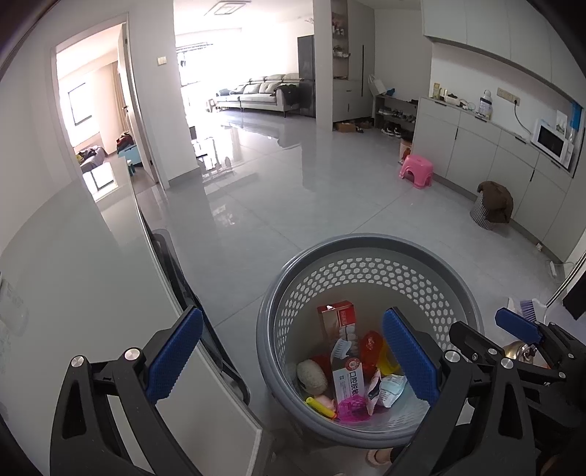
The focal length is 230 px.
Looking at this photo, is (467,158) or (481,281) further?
(467,158)

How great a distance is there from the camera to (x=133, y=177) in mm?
2375

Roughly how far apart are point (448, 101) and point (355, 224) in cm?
166.2

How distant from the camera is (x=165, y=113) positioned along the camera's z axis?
5.176ft

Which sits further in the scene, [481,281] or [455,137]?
[455,137]

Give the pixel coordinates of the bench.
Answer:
(73, 278)

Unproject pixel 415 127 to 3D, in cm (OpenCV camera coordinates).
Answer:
(118.2, -113.9, 173.5)

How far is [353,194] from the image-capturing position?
5.604 ft

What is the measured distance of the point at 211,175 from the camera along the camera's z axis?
2098 millimetres

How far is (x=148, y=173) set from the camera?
2267mm

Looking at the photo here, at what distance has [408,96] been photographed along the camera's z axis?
107.59 inches

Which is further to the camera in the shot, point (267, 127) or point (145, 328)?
point (267, 127)

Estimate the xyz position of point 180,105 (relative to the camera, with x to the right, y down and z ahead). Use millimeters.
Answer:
(-1078, -1315, 1622)

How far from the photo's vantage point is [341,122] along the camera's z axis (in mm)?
3147

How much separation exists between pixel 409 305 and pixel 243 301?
87.8 centimetres

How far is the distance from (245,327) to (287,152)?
205.9 centimetres

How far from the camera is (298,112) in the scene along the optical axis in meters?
3.929

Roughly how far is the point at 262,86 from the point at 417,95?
142.92 inches
